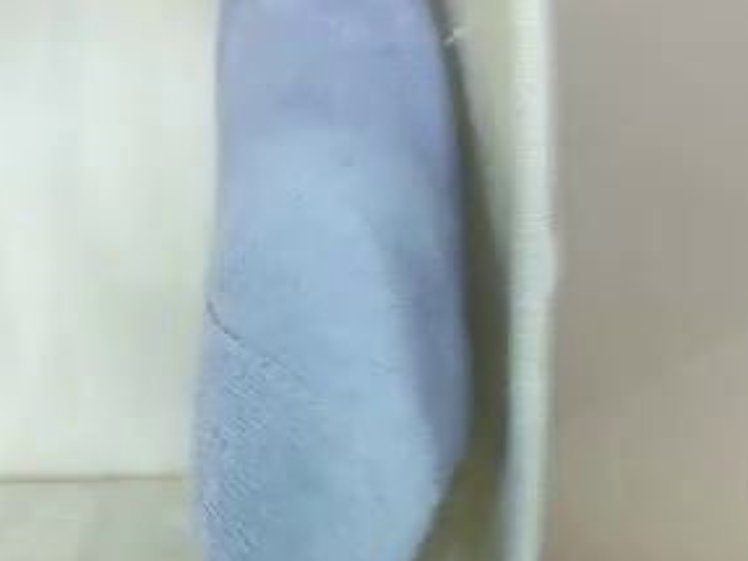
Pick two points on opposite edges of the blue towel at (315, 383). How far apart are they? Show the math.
Actual size: about 6.8 cm
Opposite edges: (201, 383), (467, 383)
Size in the image = 467 - 201 = 266 px
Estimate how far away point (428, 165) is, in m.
0.252
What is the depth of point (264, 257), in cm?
23.3
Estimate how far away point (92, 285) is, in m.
0.346
